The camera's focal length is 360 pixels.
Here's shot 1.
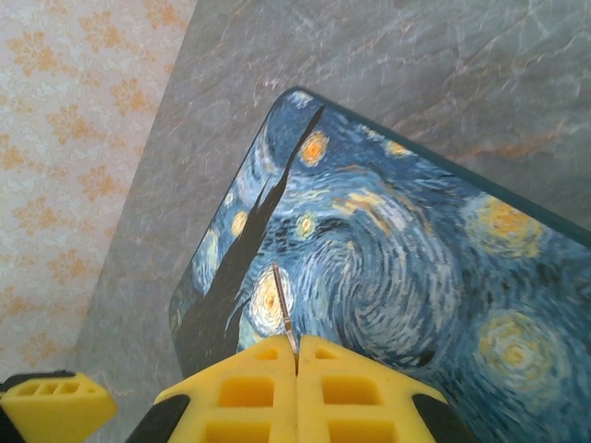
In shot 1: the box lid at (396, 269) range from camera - 9.0 cm.
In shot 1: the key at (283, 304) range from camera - 11.1 cm.
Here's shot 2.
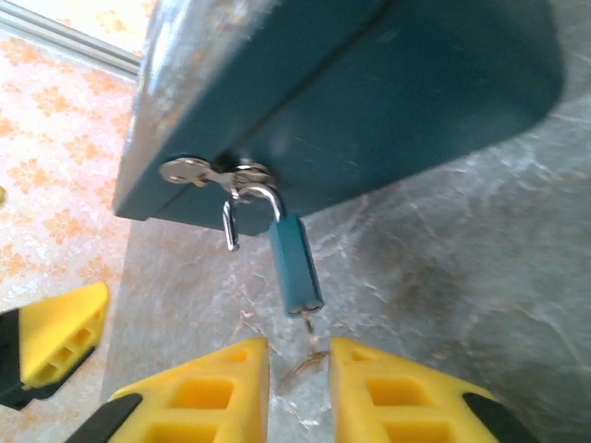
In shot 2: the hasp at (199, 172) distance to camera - 11.3 cm.
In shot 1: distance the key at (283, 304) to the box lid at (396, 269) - 3.8 cm.
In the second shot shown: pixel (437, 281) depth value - 10.5 cm.
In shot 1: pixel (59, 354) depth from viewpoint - 59.1 cm.
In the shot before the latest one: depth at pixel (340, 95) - 23.9 cm.
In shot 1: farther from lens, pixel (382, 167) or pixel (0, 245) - Pixel (0, 245).
